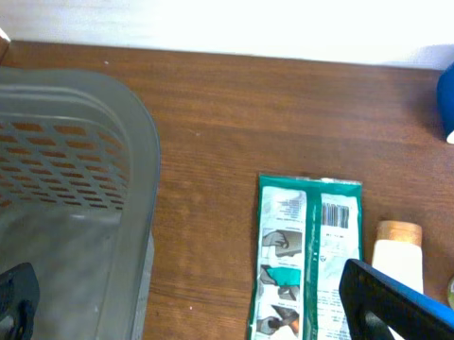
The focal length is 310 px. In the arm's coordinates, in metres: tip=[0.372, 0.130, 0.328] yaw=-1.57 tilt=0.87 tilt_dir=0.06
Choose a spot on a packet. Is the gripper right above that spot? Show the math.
Packet: at (308, 211)
Going straight down, the gripper lands at: (206, 297)
Offset right in the picture ≈ 0.142 m
Offset up in the picture ≈ 0.113 m
Picture right, in the arm's axes = (cos(yaw), sin(yaw)) = (cos(-1.57), sin(-1.57)) = (0.001, -1.000)
Picture up, in the arm's axes = (-sin(yaw), cos(yaw)) = (1.000, 0.001)
Move = offset right · picture right + offset up · picture up = 0.142 · (0.001, -1.000) + 0.113 · (1.000, 0.001) = (0.113, -0.142) m
New position = tip + move = (0.372, 0.130) + (0.113, -0.142) = (0.485, -0.012) m
Distance to move = √(0.113² + (-0.142)²) = 0.181 m
Lined up (within 0.02 m)? 0.181 ≥ 0.02, so no
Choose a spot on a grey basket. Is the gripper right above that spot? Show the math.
Grey basket: at (23, 146)
Going straight down, the gripper lands at: (206, 297)
Offset right in the picture ≈ -0.159 m
Offset up in the picture ≈ 0.119 m
Picture right, in the arm's axes = (cos(yaw), sin(yaw)) = (cos(-1.57), sin(-1.57)) = (0.001, -1.000)
Picture up, in the arm's axes = (-sin(yaw), cos(yaw)) = (1.000, 0.001)
Move = offset right · picture right + offset up · picture up = -0.159 · (0.001, -1.000) + 0.119 · (1.000, 0.001) = (0.119, 0.159) m
New position = tip + move = (0.372, 0.130) + (0.119, 0.159) = (0.491, 0.289) m
Distance to move = √(0.119² + 0.159²) = 0.199 m
Lined up (within 0.02 m)? 0.199 ≥ 0.02, so no
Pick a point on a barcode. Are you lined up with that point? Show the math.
Barcode: at (336, 212)
Going straight down, the gripper lands at: (206, 297)
Offset right in the picture ≈ 0.178 m
Offset up in the picture ≈ 0.109 m
Picture right, in the arm's axes = (cos(yaw), sin(yaw)) = (cos(-1.57), sin(-1.57)) = (0.001, -1.000)
Picture up, in the arm's axes = (-sin(yaw), cos(yaw)) = (1.000, 0.001)
Move = offset right · picture right + offset up · picture up = 0.178 · (0.001, -1.000) + 0.109 · (1.000, 0.001) = (0.109, -0.178) m
New position = tip + move = (0.372, 0.130) + (0.109, -0.178) = (0.481, -0.048) m
Distance to move = √(0.109² + (-0.178)²) = 0.209 m
Lined up (within 0.02 m)? 0.209 ≥ 0.02, so no
